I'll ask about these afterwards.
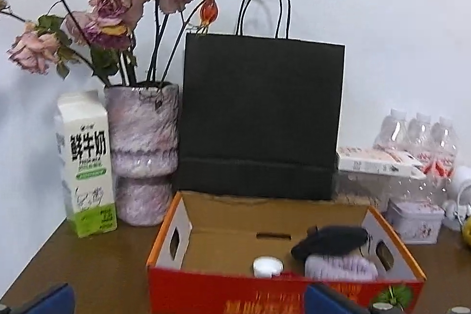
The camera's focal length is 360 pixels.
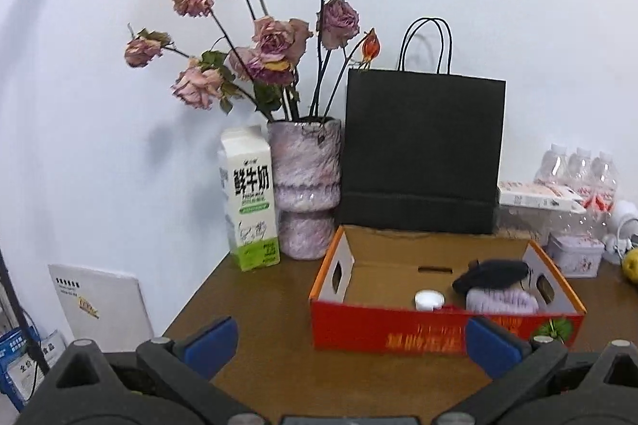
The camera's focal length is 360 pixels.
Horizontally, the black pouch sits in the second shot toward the right.
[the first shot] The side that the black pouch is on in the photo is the right.
